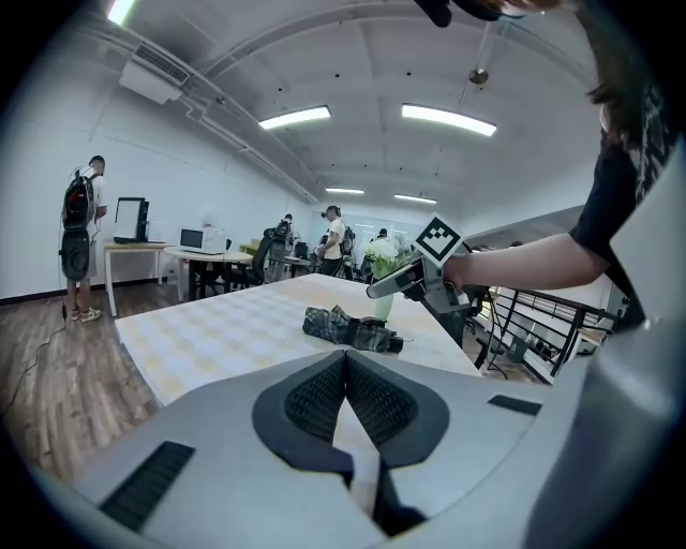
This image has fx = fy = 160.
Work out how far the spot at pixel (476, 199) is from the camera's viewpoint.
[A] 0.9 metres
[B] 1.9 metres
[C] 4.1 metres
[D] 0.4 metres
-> [C]
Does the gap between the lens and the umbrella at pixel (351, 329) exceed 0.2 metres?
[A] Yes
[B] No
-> [A]
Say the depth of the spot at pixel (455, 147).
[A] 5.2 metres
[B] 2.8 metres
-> [B]
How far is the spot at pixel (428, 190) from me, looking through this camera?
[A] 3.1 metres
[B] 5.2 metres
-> [B]
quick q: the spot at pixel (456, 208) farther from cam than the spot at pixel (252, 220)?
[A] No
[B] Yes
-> [B]
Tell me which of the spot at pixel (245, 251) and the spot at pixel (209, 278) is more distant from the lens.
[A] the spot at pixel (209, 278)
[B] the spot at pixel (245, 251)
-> [B]
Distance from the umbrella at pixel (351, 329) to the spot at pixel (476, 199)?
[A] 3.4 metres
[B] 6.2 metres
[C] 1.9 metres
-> [B]
